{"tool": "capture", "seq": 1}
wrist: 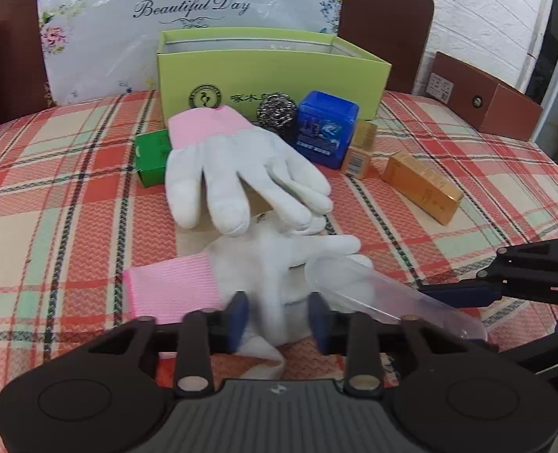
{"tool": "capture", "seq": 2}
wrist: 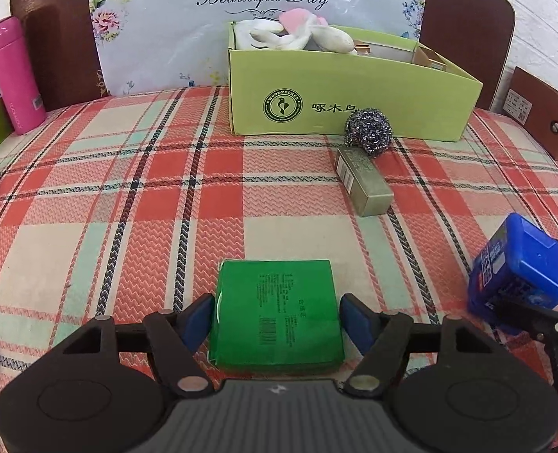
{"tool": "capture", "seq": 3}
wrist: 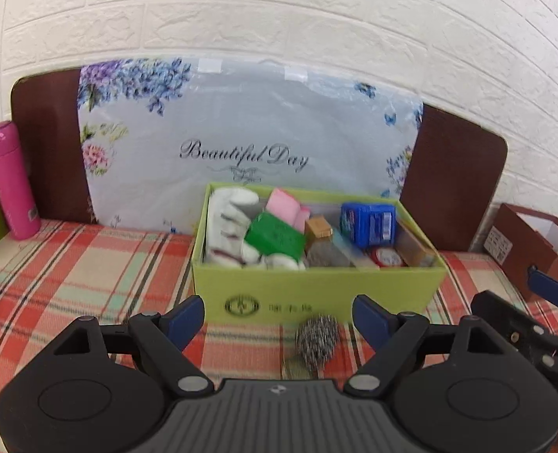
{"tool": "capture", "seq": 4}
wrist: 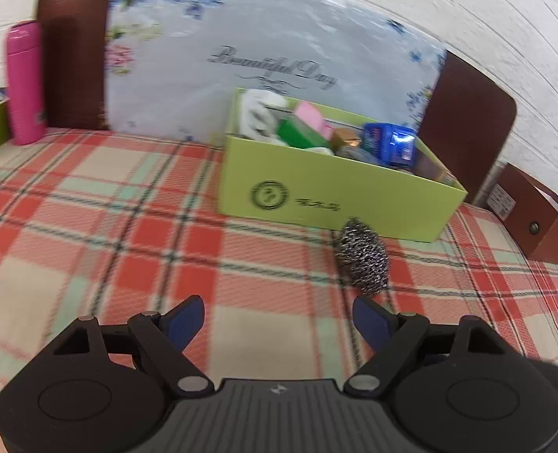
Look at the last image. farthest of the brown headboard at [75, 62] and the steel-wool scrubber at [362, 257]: The brown headboard
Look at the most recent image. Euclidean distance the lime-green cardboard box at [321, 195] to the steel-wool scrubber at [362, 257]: 2.9 inches
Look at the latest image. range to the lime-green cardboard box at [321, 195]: 11.0 inches
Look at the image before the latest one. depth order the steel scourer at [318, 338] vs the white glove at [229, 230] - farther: The white glove
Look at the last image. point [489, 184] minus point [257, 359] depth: 12.2 inches
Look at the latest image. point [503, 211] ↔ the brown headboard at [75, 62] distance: 32.0 inches
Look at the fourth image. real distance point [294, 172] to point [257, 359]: 6.4 inches
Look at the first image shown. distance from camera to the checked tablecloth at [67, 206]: 7.8 inches
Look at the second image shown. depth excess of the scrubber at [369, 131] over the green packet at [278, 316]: 3.3 inches
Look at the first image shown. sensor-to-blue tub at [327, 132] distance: 9.9 inches
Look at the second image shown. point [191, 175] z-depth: 9.1 inches
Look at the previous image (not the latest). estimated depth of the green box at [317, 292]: 11.0 inches
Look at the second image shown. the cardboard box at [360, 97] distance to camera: 9.8 inches
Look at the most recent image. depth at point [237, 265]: 9.8 inches
